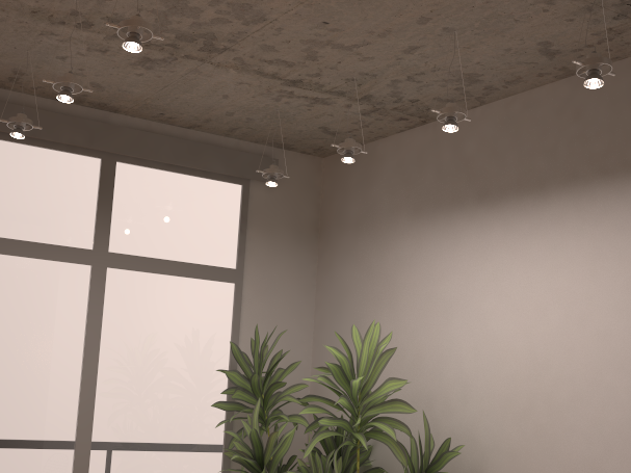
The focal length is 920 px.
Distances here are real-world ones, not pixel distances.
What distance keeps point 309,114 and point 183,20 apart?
1.52 meters

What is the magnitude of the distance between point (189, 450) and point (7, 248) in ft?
5.73

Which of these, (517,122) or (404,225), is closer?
(517,122)

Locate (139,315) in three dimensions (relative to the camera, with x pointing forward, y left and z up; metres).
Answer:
(5.87, 1.13, -0.51)

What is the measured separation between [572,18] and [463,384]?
211cm

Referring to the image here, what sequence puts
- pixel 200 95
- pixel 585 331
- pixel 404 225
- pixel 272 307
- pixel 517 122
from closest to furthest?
pixel 585 331
pixel 517 122
pixel 200 95
pixel 404 225
pixel 272 307

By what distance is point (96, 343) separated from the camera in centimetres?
569

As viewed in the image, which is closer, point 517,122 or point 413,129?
point 517,122

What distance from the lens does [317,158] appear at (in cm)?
675

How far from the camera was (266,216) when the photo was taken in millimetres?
6466

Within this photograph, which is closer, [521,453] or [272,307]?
[521,453]

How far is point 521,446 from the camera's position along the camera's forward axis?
4.72 m

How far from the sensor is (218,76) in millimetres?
5115

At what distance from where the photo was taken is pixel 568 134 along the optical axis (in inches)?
188

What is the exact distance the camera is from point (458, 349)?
17.2 feet

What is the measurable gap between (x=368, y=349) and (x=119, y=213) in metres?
2.01

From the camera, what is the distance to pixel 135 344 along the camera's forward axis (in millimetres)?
5835

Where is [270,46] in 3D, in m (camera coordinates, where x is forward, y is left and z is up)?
(4.62, 0.22, 0.95)

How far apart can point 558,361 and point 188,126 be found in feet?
9.57

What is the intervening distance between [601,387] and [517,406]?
0.56 metres

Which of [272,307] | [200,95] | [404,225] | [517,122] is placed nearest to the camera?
[517,122]

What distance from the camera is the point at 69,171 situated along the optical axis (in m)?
5.72

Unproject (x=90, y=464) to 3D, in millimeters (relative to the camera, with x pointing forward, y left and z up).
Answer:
(5595, 1389, -1406)
